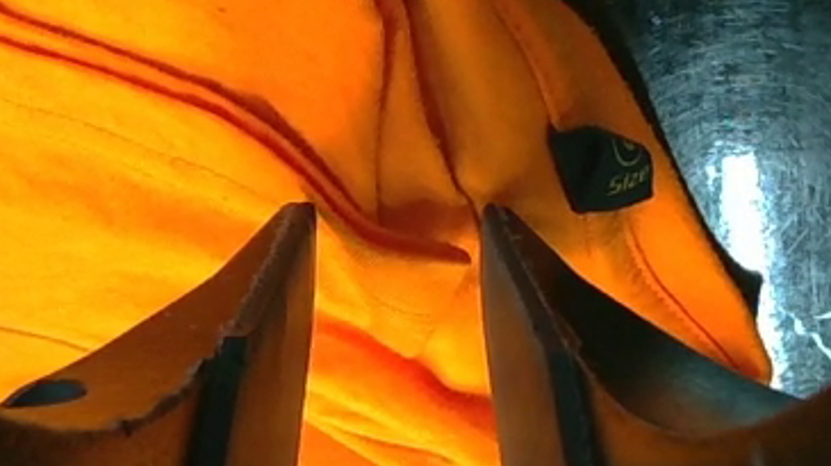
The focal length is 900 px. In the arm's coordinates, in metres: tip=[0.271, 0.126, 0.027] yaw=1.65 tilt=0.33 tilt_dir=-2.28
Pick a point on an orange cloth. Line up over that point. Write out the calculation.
Orange cloth: at (28, 21)
Going straight down, the gripper lands at: (403, 204)
Offset right in the image ≈ -0.068 m
Offset up in the image ≈ 0.024 m
Image right, in the arm's axes = (cos(yaw), sin(yaw)) = (cos(1.65), sin(1.65)) = (-0.079, 0.997)
Image up, in the arm's axes = (-sin(yaw), cos(yaw)) = (-0.997, -0.079)
Move = offset right · image right + offset up · image up = -0.068 · (-0.079, 0.997) + 0.024 · (-0.997, -0.079) = (-0.019, -0.070) m
Target = tip + move = (0.271, 0.126) + (-0.019, -0.070) = (0.252, 0.056) m
Length of the move = √((-0.019)² + (-0.070)²) = 0.073 m
Lined up before moving (within 0.02 m)? 0.073 ≥ 0.02, so no
